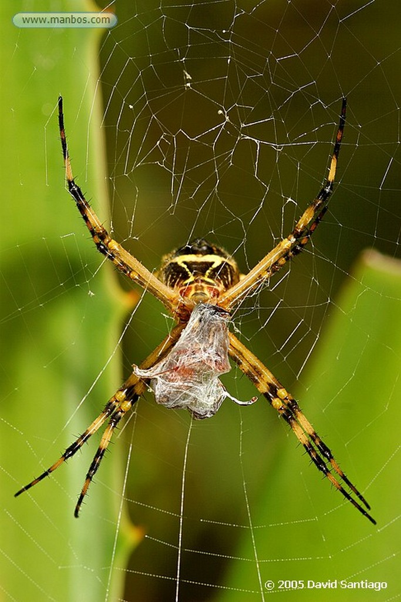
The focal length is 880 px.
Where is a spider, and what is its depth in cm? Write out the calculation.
Position in the image: (204, 331)
Opposite edges: (60, 96), (367, 518)
Span in the image = sqrt((367 - 60)^2 + (518 - 96)^2) = 522 px
Actual span: about 6.0 cm
Distance = focal length * actual span / span in the image = 880 * 6.0 / 522 = 10.1 cm
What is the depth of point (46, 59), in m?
0.089
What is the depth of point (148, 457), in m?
0.106
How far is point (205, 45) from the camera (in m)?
0.109
